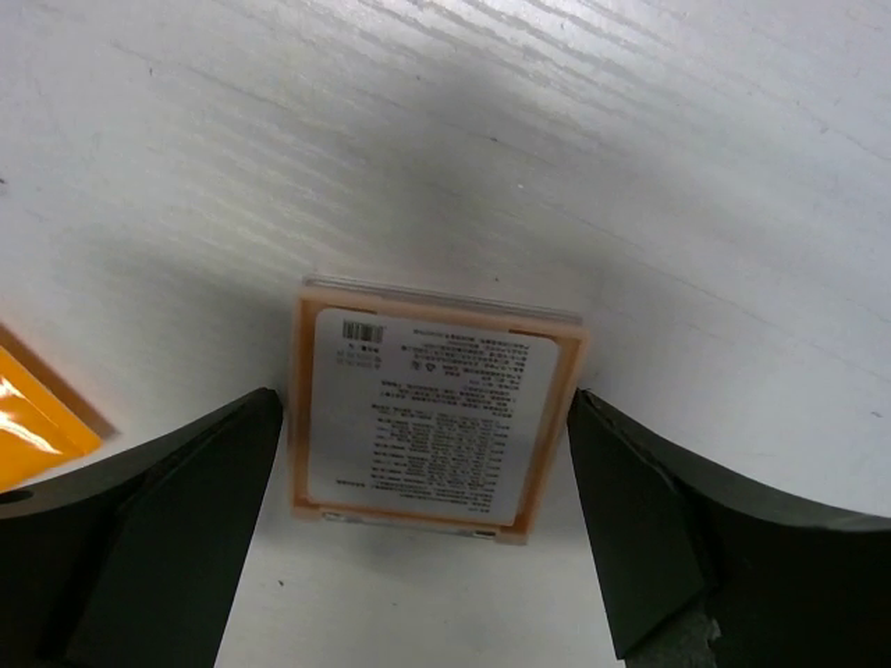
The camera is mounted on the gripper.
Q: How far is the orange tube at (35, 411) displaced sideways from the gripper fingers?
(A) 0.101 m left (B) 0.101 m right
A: (A) 0.101 m left
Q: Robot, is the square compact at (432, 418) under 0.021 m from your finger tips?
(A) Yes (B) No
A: (A) Yes
